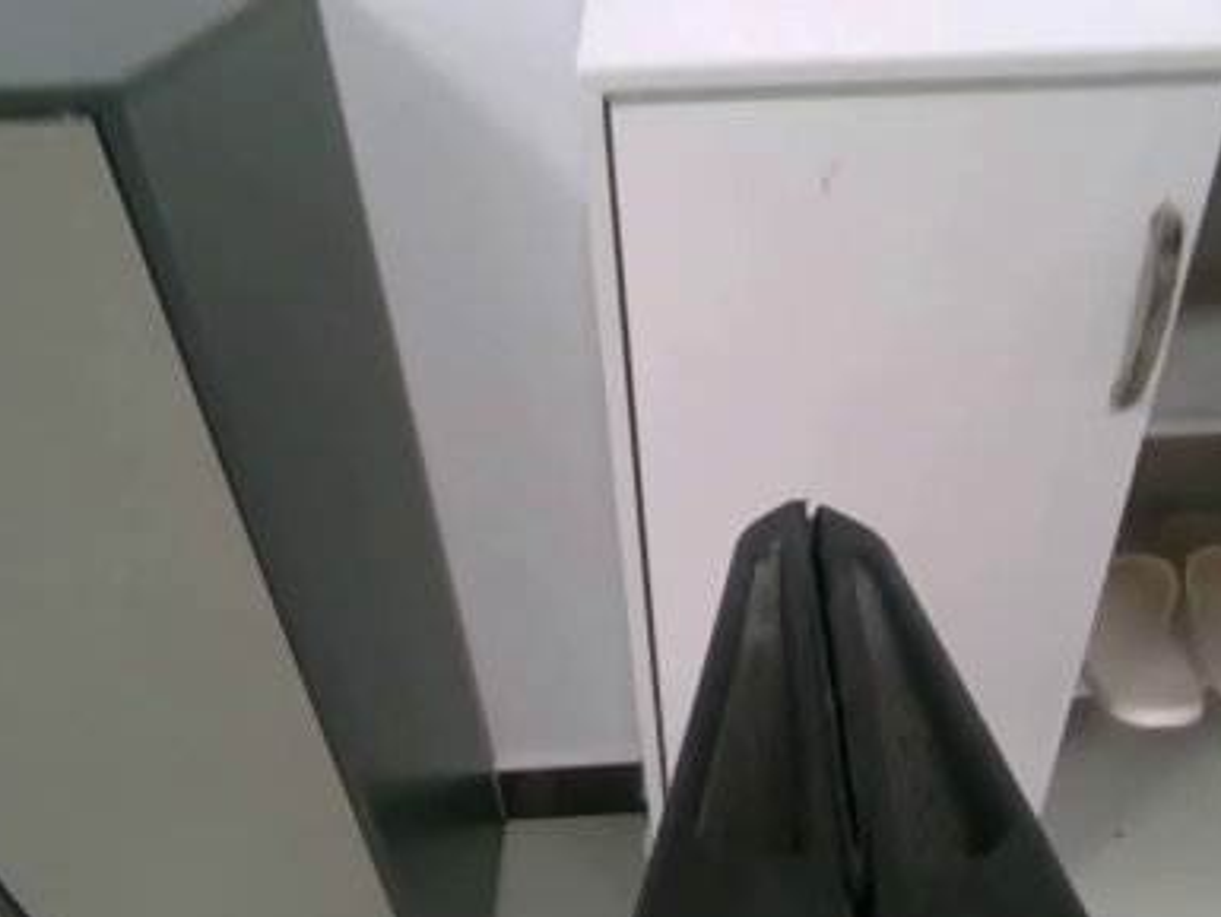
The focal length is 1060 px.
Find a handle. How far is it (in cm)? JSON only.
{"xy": [1168, 226], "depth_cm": 40.0}
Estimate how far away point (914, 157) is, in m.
0.38
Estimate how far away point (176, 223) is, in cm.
39.4
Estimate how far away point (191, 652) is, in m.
0.51
